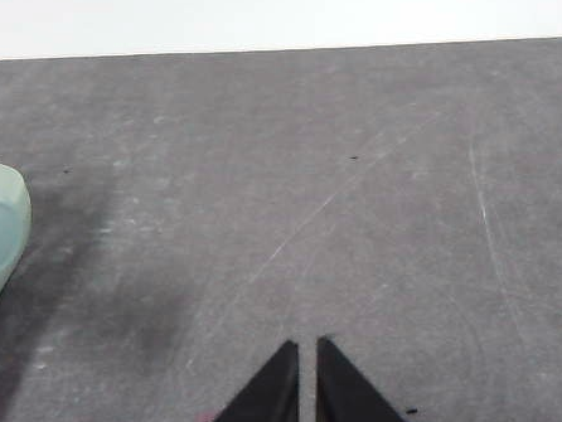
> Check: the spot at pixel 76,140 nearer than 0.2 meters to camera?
No
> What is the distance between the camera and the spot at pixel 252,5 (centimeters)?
The distance between the lens and the spot at pixel 252,5 is 68.2 centimeters.
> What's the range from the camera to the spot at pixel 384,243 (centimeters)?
The range from the camera to the spot at pixel 384,243 is 35.6 centimeters.
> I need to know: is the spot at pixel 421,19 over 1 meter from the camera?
No
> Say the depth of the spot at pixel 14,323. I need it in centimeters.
In this image, the depth of the spot at pixel 14,323 is roughly 30.8 centimeters.
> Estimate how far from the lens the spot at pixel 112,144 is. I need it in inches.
In camera coordinates, the spot at pixel 112,144 has a depth of 19.4 inches.
